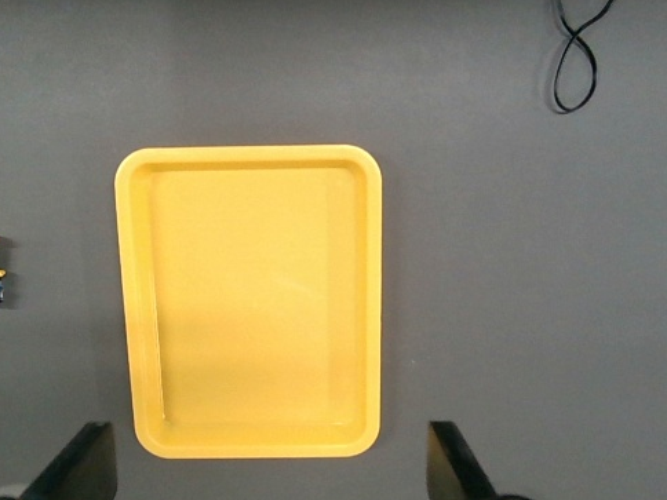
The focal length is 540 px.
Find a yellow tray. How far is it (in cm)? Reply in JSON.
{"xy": [251, 244], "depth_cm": 56.6}
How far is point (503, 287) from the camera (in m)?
0.573
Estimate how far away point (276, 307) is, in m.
0.579
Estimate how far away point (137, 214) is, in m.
0.544
